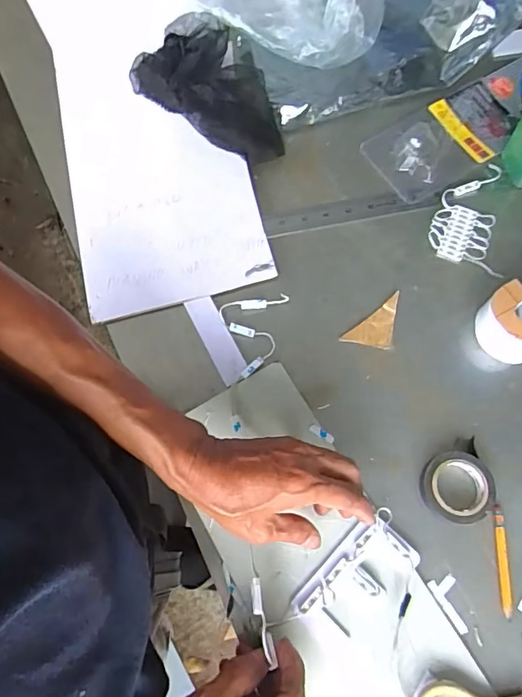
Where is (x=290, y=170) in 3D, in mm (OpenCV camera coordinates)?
(35, -206, 579)

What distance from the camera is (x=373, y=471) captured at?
46.6 cm

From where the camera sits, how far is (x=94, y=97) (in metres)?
0.711

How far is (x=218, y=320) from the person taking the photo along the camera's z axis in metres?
0.519

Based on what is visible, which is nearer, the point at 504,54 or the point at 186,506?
the point at 186,506

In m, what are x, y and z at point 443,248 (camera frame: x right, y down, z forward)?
(0.196, -0.107, 0.534)

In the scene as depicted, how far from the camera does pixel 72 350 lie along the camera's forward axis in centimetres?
35.0

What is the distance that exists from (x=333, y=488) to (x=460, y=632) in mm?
179

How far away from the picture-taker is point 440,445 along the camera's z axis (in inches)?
18.48

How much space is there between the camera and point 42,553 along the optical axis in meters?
0.253

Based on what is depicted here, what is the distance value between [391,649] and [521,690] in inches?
4.17

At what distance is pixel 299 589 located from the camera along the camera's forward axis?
1.398 feet

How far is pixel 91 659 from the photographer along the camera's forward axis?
282 mm

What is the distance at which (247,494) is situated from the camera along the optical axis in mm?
364

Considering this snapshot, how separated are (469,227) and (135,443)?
414 millimetres

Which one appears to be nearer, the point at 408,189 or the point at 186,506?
the point at 186,506

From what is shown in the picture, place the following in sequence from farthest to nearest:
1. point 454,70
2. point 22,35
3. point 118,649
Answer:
1. point 22,35
2. point 454,70
3. point 118,649

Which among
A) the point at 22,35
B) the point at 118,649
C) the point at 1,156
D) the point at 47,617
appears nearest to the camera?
the point at 47,617

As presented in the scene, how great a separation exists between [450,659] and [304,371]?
273mm

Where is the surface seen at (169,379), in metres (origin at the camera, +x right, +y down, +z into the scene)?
(-0.093, 0.032, 0.504)

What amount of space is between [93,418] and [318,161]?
39.8 cm

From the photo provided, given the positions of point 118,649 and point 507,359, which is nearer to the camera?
point 118,649

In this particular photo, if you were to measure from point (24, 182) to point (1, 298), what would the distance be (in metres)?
1.426
